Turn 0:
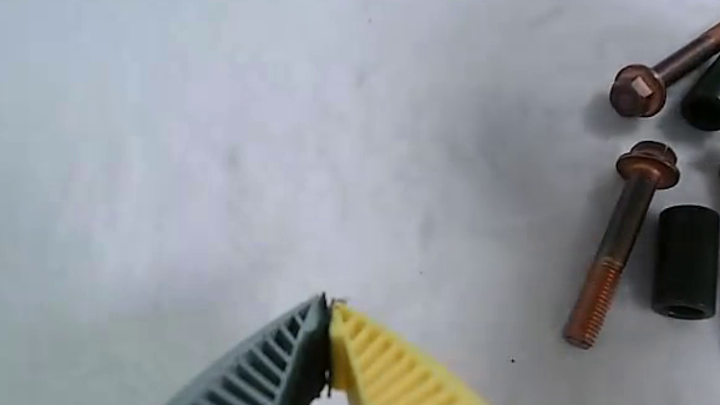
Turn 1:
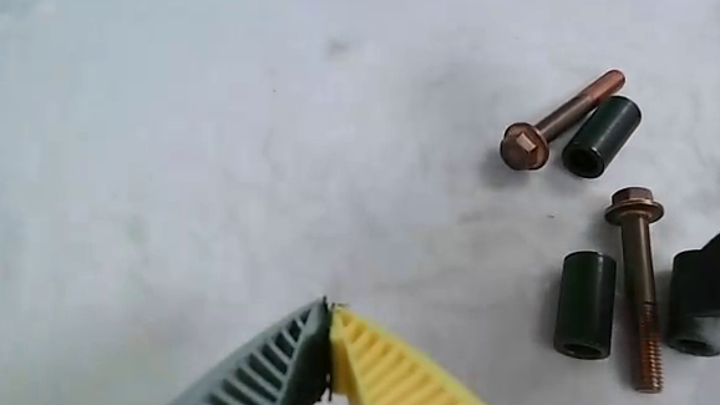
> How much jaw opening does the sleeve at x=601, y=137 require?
0.018 metres wide.
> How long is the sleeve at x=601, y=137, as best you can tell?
Maybe 0.038 metres.
